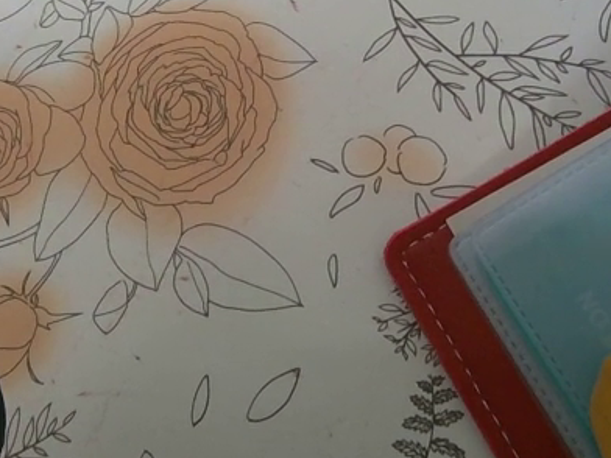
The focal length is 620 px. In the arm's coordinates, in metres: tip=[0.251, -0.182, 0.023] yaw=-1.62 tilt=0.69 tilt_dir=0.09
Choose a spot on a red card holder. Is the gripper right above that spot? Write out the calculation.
Red card holder: at (490, 345)
Where the gripper would land: (307, 377)
Error right in the picture: about 0.032 m
Error up in the picture: about 0.005 m
Picture right, in the arm's axes = (cos(yaw), sin(yaw)) = (cos(-1.62), sin(-1.62)) = (-0.049, -0.999)
Picture up, in the arm's axes = (-sin(yaw), cos(yaw)) = (0.999, -0.049)
Move = error right * picture right + error up * picture up = 0.032 * (-0.049, -0.999) + 0.005 * (0.999, -0.049) = (0.003, -0.032) m
Target = tip + move = (0.251, -0.182) + (0.003, -0.032) = (0.254, -0.214) m
Distance to move = sqrt(0.003^2 + (-0.032)^2) = 0.032 m
Lined up (within 0.02 m)? 0.032 >= 0.02, so no
